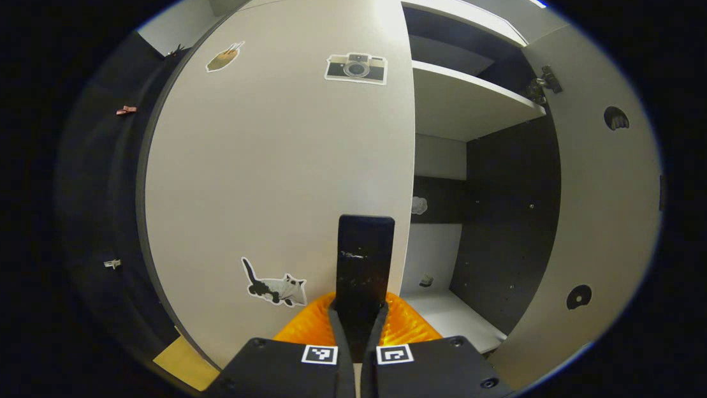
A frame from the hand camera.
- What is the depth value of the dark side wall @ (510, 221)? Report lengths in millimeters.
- Around 279 millimeters.
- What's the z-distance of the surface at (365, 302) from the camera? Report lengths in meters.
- Maybe 0.11 meters.
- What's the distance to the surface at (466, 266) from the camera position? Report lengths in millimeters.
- I'd say 402 millimeters.
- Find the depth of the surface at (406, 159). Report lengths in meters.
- Its depth is about 0.14 meters.
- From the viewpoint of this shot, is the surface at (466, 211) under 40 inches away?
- Yes.
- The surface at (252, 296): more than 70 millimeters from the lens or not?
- Yes.
